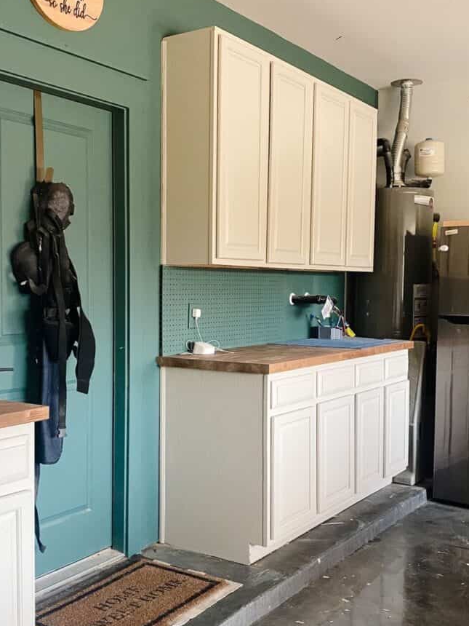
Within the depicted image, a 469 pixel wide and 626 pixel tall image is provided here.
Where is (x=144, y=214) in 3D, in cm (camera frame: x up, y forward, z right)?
(43, 321, -40)

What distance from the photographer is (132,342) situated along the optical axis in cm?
317

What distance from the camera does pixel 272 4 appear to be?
3.75 m

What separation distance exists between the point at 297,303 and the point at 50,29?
232 cm

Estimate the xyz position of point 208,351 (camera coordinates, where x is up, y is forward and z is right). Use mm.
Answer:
(-179, 3382, -123)

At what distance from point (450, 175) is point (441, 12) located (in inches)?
52.6

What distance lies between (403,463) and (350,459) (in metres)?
0.79

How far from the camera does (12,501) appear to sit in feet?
6.45

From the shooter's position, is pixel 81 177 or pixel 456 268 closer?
pixel 81 177

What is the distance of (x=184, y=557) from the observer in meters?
3.17

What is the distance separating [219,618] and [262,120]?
218 centimetres

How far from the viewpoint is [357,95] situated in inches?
199

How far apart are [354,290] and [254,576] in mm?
2479

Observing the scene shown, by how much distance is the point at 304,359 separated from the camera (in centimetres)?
330

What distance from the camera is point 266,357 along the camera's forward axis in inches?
130

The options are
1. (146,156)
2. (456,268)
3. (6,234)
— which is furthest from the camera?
(456,268)

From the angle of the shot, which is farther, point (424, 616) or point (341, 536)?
point (341, 536)

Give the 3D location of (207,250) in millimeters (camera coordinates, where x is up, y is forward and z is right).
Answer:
(270, 3170, -118)

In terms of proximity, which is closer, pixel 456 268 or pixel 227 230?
pixel 227 230

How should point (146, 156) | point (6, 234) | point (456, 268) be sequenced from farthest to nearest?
point (456, 268)
point (146, 156)
point (6, 234)

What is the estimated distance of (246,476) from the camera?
310cm

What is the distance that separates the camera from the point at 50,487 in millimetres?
2896

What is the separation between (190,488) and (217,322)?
35.3 inches
